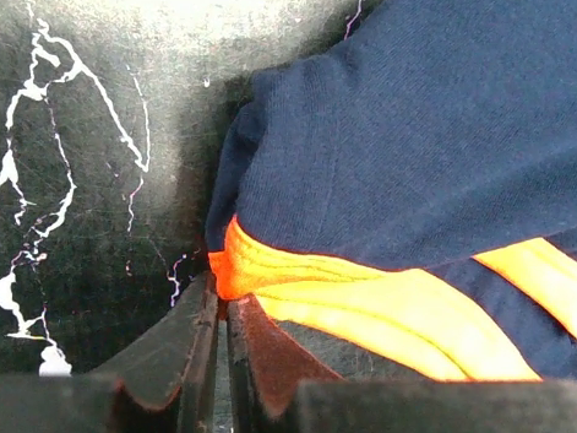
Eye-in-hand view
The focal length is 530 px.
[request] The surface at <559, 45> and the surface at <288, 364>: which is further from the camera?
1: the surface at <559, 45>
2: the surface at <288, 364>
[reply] 1
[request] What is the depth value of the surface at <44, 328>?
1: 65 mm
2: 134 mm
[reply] 2
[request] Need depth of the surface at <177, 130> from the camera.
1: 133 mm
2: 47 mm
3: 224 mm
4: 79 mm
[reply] 1
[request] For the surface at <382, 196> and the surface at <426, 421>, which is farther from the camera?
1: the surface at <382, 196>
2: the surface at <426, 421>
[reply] 1
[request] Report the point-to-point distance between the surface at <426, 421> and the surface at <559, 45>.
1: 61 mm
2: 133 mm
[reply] 2
